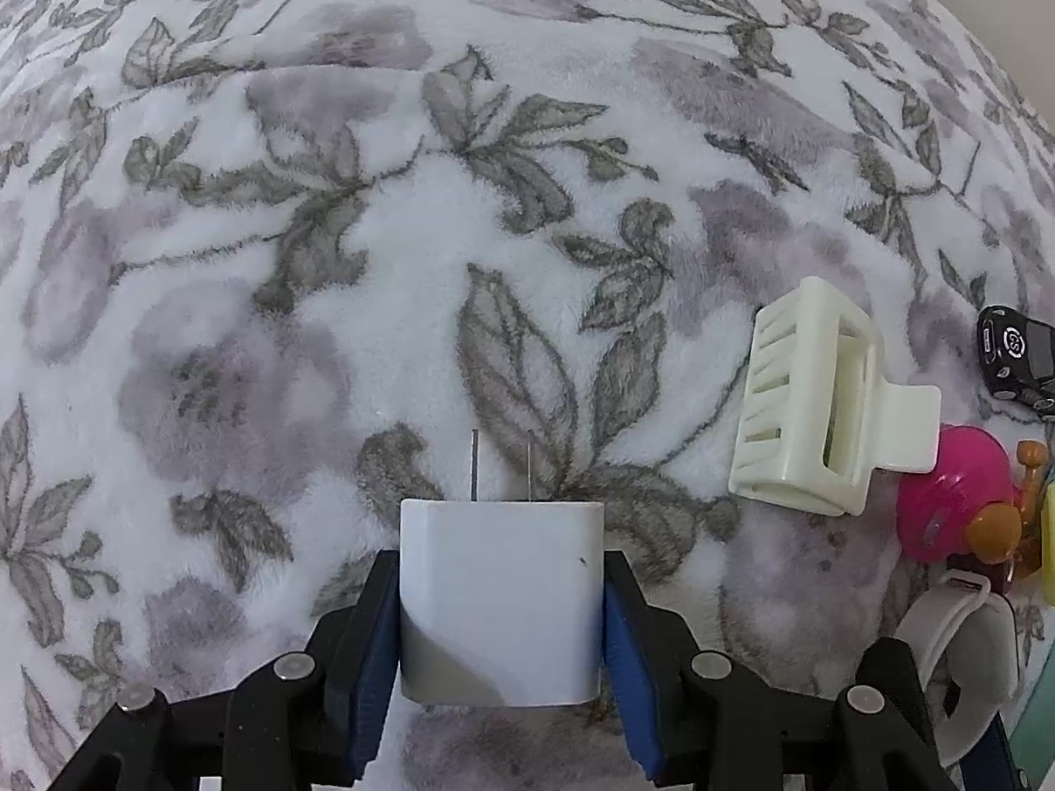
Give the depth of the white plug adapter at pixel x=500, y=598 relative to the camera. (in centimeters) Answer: 10.0 centimeters
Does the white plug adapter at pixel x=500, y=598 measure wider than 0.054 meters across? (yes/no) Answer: no
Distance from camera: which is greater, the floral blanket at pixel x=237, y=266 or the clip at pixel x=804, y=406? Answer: the floral blanket
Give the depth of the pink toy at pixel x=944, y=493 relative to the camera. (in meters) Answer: 0.102 meters
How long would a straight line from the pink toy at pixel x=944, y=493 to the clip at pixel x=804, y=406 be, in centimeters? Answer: 5.4 centimeters
